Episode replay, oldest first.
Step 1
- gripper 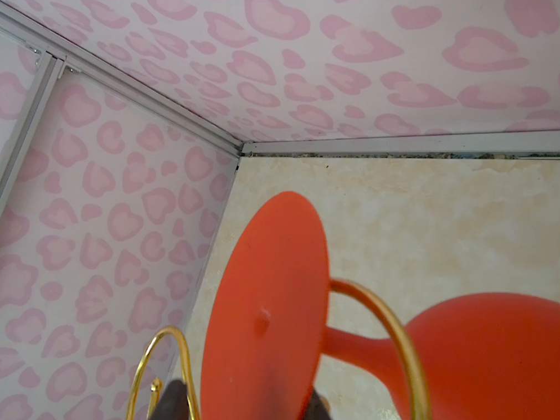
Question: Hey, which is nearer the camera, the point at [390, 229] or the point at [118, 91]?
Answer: The point at [390, 229].

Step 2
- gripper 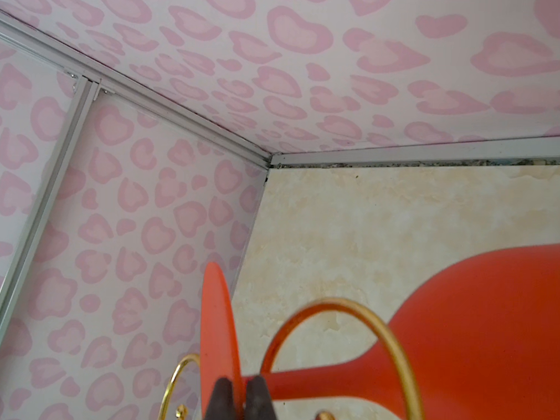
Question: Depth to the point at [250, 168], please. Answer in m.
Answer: About 0.854m.

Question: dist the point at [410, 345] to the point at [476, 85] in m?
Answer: About 0.326m.

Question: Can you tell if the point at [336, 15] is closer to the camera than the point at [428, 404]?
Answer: No.

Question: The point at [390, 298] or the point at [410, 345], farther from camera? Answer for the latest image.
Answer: The point at [390, 298].

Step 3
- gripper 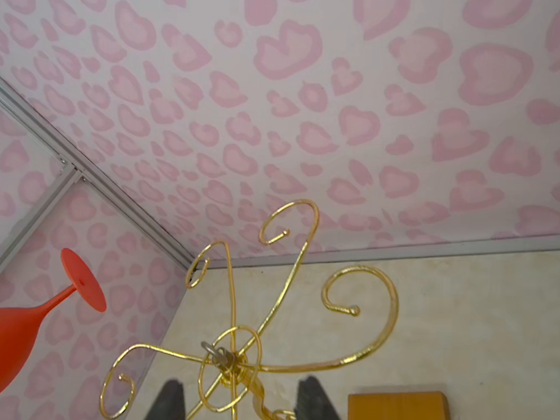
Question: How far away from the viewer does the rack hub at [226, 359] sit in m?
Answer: About 0.258m.

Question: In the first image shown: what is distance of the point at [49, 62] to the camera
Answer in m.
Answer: About 0.571m.

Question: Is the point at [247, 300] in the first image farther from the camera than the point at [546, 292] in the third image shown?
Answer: No.

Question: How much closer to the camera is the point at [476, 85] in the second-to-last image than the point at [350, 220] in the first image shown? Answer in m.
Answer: 0.154m.

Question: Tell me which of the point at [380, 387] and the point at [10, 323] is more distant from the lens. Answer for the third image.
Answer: The point at [380, 387].

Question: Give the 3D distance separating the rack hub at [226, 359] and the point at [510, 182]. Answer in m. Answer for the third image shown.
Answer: About 0.438m.

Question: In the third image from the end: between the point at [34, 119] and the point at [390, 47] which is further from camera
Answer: The point at [34, 119].

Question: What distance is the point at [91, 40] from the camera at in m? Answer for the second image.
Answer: About 0.549m.

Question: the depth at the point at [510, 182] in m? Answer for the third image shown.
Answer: About 0.516m.

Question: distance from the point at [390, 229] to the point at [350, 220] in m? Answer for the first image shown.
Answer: About 0.063m.

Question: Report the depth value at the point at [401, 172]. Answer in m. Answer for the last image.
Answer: About 0.564m.

